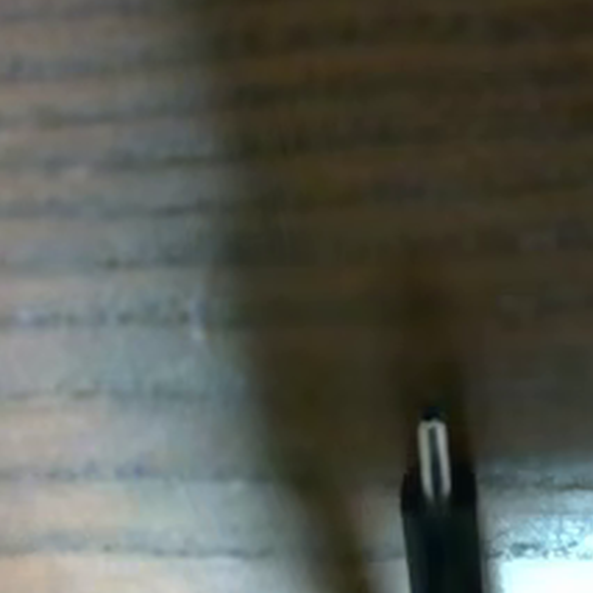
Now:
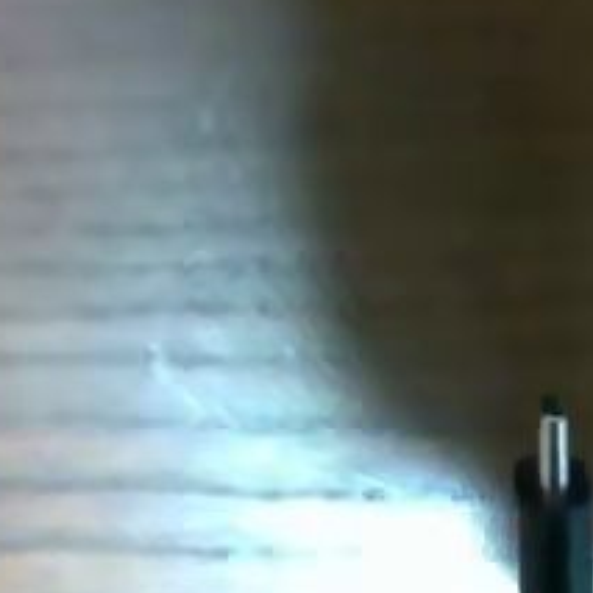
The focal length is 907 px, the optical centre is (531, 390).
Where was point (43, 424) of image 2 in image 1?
[45, 408]
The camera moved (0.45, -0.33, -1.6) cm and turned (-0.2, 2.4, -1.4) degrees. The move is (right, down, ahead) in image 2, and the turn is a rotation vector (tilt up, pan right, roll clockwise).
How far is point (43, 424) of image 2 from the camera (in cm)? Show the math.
Match in image 1: (45, 408)
Lens distortion: small
Without the rotation = (45, 408) rotated by (0.2, -2.4, 1.4) degrees = (-5, 393)
Shift in x = -5 − 43 = -48 px
Pixels from centre = -5 − 531 = -536 px
Depth = (focal length × move right − pixels from centre × move ahead) ÷ shift = (907 × 0.45 − (-536) × (-1.6)) ÷ (-48) = (408.15 − 857.6) ÷ (-48) = -449.45 ÷ (-48) = 9.4 cm
